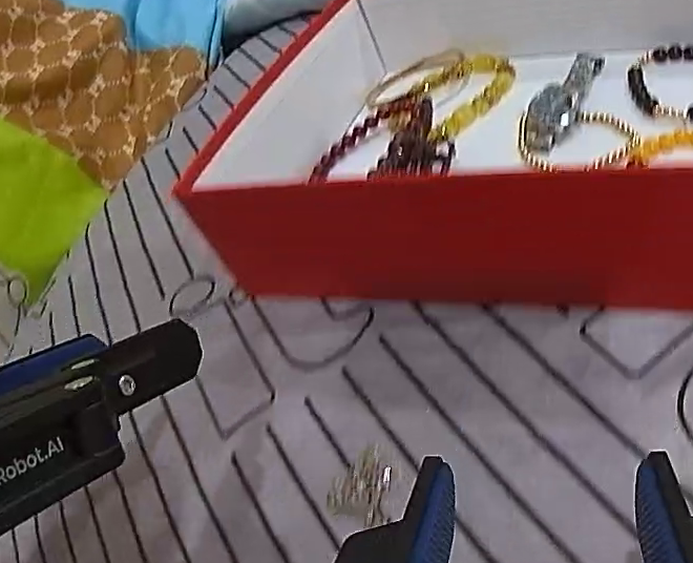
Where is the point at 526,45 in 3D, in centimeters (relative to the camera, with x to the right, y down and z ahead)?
(9.4, -13.3, 33.7)

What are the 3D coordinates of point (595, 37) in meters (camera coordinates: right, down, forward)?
(0.126, -0.134, 0.314)

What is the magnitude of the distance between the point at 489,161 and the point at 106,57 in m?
0.396

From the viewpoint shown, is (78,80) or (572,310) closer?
(572,310)

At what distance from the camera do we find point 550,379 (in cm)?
20.6

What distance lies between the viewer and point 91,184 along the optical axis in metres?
0.507

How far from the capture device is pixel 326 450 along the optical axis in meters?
0.229

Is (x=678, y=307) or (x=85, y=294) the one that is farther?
(x=85, y=294)

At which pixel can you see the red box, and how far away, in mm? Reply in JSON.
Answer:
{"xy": [498, 229], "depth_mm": 201}

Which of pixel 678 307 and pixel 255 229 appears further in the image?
pixel 255 229

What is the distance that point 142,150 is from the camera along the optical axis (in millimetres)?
529

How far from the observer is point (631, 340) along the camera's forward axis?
20.1 centimetres

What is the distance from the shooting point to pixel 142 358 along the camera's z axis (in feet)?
0.580

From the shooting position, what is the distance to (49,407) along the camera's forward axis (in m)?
0.123

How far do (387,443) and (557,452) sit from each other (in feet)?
0.194

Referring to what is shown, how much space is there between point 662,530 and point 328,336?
18.2 cm

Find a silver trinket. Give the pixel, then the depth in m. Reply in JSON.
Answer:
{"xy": [358, 483], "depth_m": 0.214}

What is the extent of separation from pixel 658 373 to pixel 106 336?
0.892ft

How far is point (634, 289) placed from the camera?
198 millimetres
